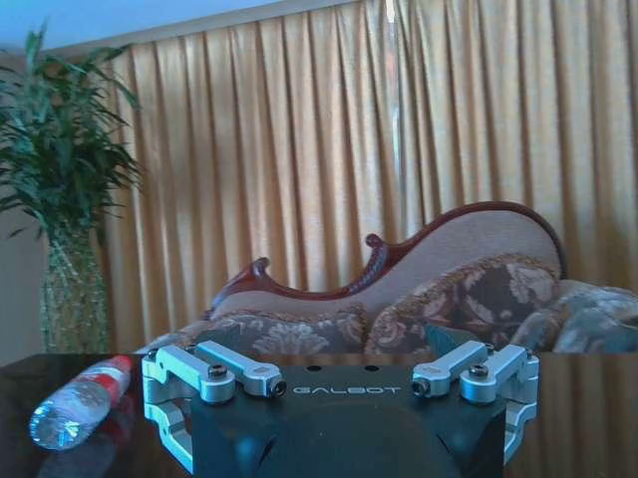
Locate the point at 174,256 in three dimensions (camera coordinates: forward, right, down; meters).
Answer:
(2.642, -0.946, 0.102)

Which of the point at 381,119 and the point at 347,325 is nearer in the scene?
the point at 347,325

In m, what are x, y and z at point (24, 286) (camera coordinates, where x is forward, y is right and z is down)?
(2.621, -1.969, 0.305)

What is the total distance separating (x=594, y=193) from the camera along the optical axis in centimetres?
212.0

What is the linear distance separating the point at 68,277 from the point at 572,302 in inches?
88.93

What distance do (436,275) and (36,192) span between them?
1.948 meters

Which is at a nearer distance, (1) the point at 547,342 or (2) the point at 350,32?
(1) the point at 547,342

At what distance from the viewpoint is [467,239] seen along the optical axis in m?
1.694

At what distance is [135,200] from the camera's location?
267.4cm

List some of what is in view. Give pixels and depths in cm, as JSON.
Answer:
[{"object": "bottle", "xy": [81, 401], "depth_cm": 44.1}]

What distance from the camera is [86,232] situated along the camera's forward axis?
2093mm

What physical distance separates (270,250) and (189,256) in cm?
58.1

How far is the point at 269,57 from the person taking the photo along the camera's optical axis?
2440 millimetres

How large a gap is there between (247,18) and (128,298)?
6.614ft

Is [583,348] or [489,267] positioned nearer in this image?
[583,348]

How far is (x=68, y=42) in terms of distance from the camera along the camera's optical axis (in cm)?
238.4

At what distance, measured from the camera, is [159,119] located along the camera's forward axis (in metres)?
2.610

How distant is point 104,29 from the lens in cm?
225.7
